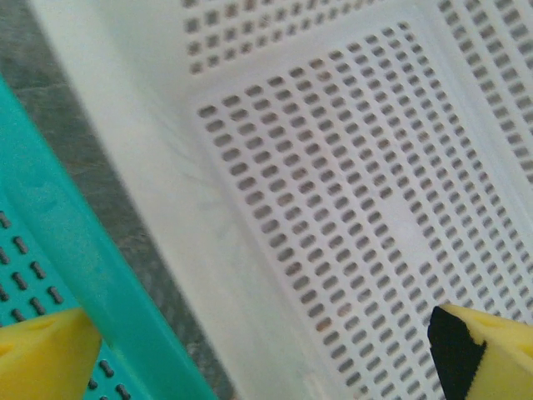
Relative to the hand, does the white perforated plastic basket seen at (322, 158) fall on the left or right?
I'm going with right.
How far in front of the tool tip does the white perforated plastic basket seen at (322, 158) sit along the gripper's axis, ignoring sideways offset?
About 12.5 centimeters.
